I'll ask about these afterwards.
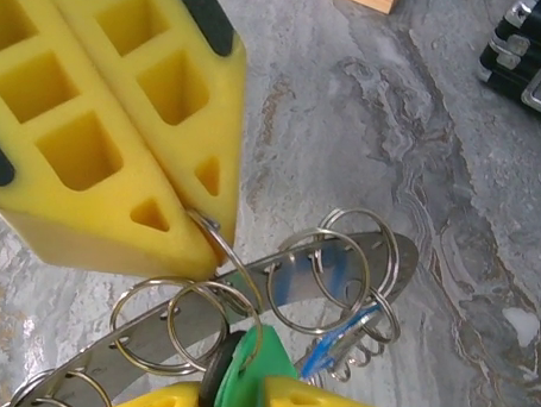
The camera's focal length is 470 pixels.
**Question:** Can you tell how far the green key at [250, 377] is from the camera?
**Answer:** About 95 millimetres.

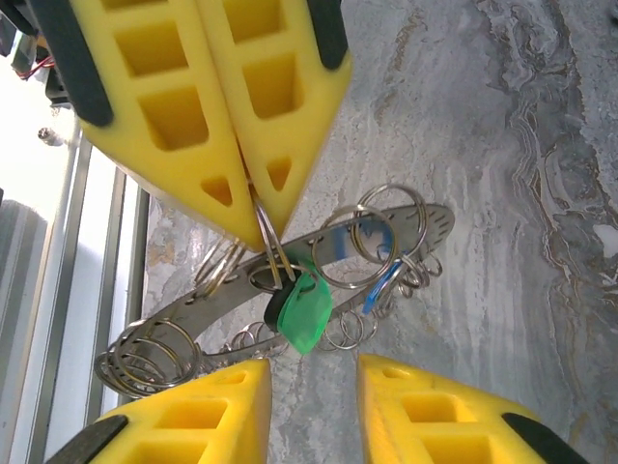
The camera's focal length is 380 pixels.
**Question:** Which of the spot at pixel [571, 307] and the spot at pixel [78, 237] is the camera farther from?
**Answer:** The spot at pixel [78, 237].

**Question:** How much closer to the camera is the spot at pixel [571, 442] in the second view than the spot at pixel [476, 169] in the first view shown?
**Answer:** 131 millimetres.

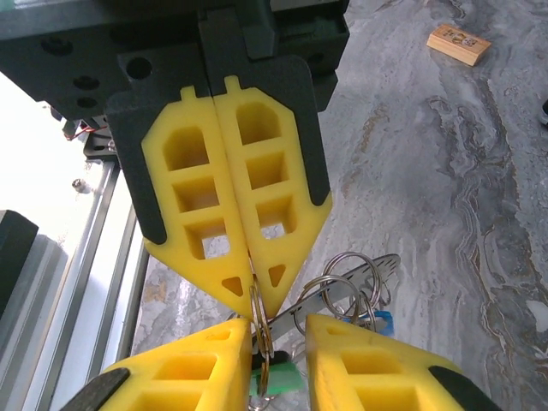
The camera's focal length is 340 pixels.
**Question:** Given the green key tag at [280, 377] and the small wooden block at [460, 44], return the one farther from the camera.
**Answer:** The small wooden block.

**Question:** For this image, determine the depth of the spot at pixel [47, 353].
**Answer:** About 240 millimetres.

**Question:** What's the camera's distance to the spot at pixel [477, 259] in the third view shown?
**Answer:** About 255 millimetres.

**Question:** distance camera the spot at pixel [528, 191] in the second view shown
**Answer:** About 244 millimetres.

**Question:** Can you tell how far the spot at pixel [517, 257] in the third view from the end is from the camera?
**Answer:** About 286 millimetres.

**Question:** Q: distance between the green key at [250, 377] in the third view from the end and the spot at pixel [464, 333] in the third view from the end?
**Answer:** About 197 millimetres.

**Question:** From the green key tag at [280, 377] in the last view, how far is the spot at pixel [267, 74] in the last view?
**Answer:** About 84 millimetres.

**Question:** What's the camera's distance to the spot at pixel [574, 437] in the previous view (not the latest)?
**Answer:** About 191 millimetres.

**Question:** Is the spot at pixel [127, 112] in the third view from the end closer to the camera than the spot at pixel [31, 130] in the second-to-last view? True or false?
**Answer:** True.

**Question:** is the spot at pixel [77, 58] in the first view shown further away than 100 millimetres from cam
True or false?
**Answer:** False.

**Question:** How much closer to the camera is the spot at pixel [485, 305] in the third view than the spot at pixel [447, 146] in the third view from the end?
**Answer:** 93 millimetres.

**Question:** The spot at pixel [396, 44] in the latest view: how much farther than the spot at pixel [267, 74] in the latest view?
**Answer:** About 313 millimetres.

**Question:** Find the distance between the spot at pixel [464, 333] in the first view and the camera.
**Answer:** About 256 millimetres.

